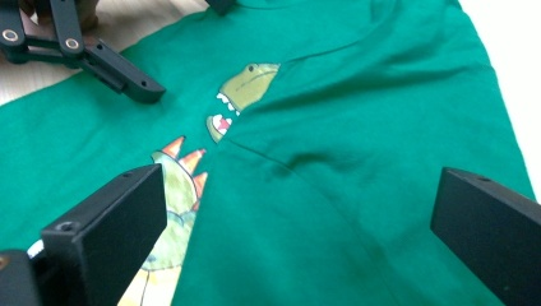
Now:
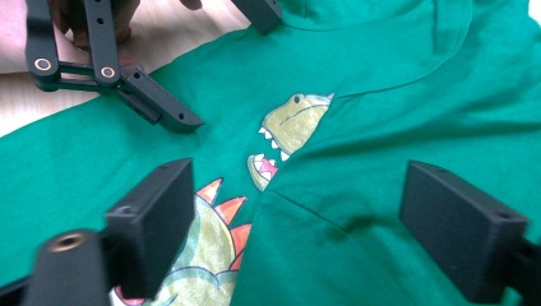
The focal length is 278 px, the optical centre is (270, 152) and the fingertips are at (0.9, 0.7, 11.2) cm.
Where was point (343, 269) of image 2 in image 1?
[288, 198]
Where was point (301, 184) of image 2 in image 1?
[251, 133]
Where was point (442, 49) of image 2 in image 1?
[377, 17]
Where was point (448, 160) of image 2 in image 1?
[378, 106]
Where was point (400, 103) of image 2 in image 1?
[337, 63]
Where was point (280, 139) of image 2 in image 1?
[236, 102]
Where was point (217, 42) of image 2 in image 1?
[179, 24]
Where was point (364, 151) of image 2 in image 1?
[306, 103]
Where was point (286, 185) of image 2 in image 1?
[238, 134]
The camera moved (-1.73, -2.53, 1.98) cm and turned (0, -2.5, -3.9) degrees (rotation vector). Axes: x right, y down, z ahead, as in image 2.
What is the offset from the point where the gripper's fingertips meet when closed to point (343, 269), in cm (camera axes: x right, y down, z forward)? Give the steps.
Same point in image 1: (288, 198)
Lens distortion: small
Corrected for the turn = (288, 198) rotated by (0, 2.5, 3.9) degrees = (297, 200)
Parallax in y = 200 - 269 = -69 px
Pixels from centre = 200 - 152 = 48 px
Depth = (focal length · move down - pixels from centre · move ahead) / parallax = (278 · (-2.53) - 48 · 1.98) / (-69) = (-703.34 - 95.04) / (-69) = -798.38 / (-69) = 11.6 cm
Right of the camera = (x - centre x) · depth / focal length = (343 - 270) · 11.6 / 278 = 3.0 cm
Down from the camera = (y - centre y) · depth / focal length = (269 - 152) · 11.6 / 278 = 4.9 cm
Offset = (right, down, depth) - fingertips = (3.0, 4.9, 11.6) - (0.9, 0.7, 11.2) = (2.1, 4.2, 0.4) cm
Would closing now pinch that exact spot? no
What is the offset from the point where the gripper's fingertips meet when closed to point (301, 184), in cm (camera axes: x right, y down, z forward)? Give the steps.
Same point in image 1: (251, 133)
Lens distortion: small
Corrected for the turn = (251, 133) rotated by (0, 2.5, 3.9) degrees = (264, 132)
Parallax in y = 132 - 184 = -52 px
Pixels from centre = 132 - 152 = -20 px
Depth = (focal length · move down - pixels from centre · move ahead) / parallax = (278 · (-2.53) - (-20) · 1.98) / (-52) = (-703.34 - (-39.6)) / (-52) = -663.74 / (-52) = 12.8 cm
Right of the camera = (x - centre x) · depth / focal length = (301 - 270) · 12.8 / 278 = 1.4 cm
Down from the camera = (y - centre y) · depth / focal length = (184 - 152) · 12.8 / 278 = 1.5 cm
Offset = (right, down, depth) - fingertips = (1.4, 1.5, 12.8) - (0.9, 0.7, 11.2) = (0.5, 0.8, 1.6) cm
Would closing now pinch that exact spot? maybe
